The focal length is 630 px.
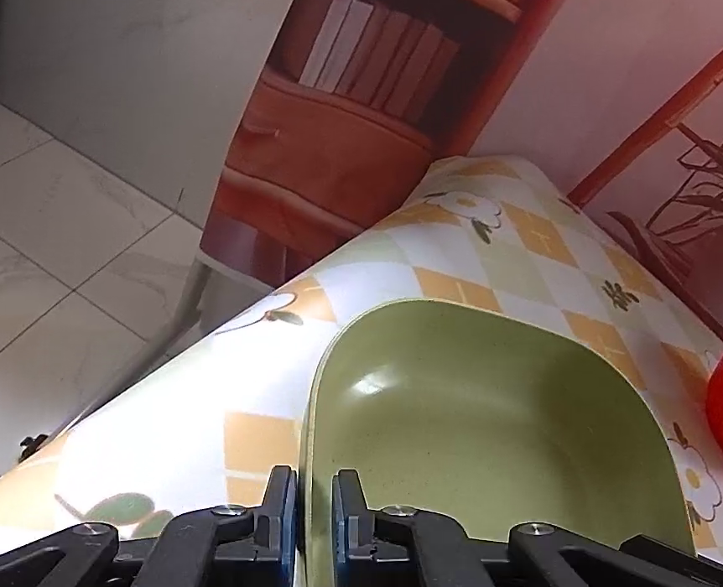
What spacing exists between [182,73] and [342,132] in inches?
18.49

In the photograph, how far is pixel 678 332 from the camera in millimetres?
471

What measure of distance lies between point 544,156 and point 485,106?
7.6cm

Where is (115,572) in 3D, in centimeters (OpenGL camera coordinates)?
(-3.6, -4.2, -8.2)

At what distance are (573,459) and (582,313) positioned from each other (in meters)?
0.207

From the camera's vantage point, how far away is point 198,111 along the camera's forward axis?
98.7cm

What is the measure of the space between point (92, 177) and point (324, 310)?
95.2cm

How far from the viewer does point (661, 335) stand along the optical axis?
0.449 m

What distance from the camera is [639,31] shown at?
484 mm

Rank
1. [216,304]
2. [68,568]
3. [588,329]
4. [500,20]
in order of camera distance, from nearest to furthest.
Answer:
1. [68,568]
2. [588,329]
3. [500,20]
4. [216,304]

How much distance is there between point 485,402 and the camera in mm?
217

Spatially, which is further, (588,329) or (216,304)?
(216,304)

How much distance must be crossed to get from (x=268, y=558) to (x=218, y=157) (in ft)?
3.267

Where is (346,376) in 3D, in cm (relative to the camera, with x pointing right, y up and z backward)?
(-0.5, -2.6, -19.5)

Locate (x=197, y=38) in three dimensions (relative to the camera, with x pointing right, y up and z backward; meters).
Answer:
(-0.251, 0.406, -0.912)

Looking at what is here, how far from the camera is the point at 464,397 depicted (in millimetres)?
215

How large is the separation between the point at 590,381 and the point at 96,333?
786mm

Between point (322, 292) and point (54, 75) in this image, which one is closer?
point (322, 292)

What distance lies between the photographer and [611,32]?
0.496 m

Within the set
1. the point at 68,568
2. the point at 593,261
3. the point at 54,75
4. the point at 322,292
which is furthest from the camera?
the point at 54,75

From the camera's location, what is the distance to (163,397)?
0.703 feet

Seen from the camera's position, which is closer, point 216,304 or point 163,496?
point 163,496

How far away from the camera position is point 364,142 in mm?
630
